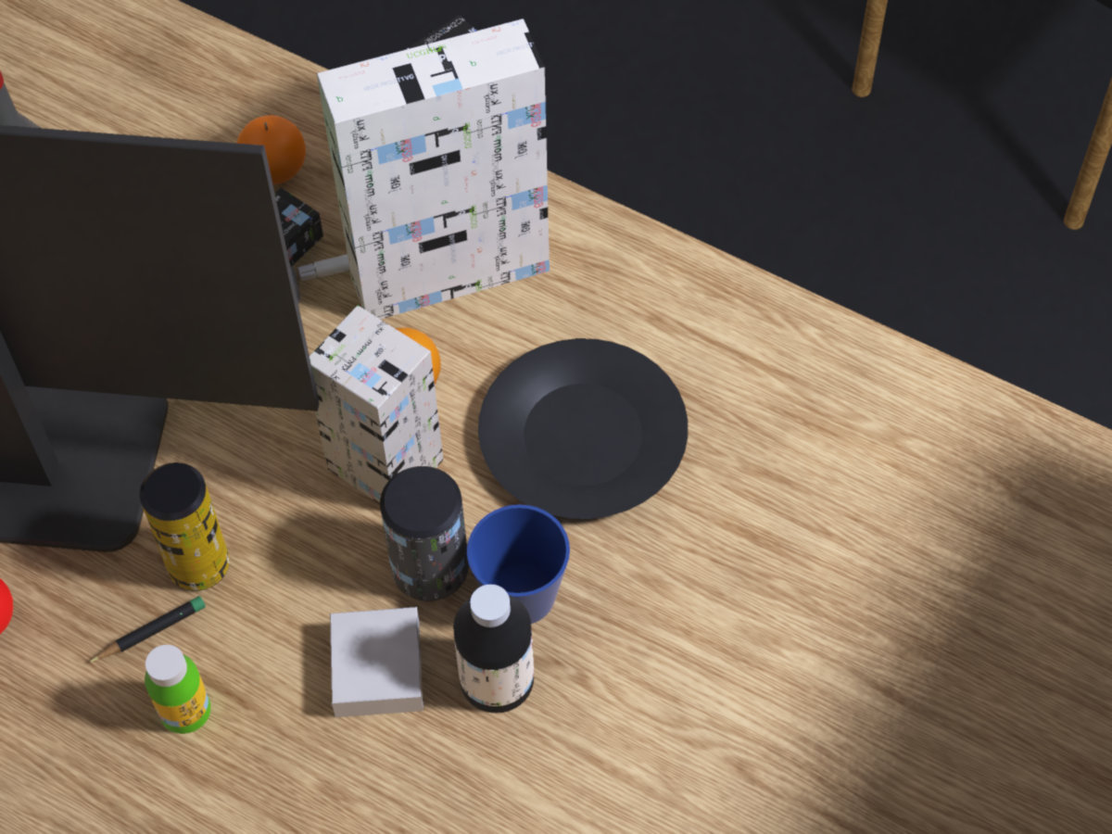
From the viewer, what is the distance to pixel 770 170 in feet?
9.807

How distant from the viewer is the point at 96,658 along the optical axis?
5.521 feet

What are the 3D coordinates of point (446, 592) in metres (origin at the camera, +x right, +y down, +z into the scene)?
(-0.092, 0.147, 1.704)

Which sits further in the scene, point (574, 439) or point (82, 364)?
point (574, 439)

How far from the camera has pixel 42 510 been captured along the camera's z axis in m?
1.752

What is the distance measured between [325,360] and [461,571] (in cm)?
21.4

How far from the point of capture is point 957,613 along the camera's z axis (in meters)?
1.702

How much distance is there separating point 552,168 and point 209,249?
5.122 ft

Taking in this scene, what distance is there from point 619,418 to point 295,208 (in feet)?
1.196

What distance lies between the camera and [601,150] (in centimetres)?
301.2

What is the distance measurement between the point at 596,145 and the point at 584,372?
1252 millimetres

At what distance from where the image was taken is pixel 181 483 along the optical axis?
162.2 cm

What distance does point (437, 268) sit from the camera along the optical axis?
182.5cm

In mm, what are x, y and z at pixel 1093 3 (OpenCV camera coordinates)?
(833, -642, 3151)

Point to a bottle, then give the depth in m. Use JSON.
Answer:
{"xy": [494, 650], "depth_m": 1.570}

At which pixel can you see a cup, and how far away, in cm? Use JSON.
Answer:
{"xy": [521, 555], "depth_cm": 171.7}

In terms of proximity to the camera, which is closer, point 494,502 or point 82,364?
point 82,364

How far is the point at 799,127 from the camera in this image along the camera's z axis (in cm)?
303.1

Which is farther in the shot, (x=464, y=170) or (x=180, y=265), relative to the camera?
(x=464, y=170)
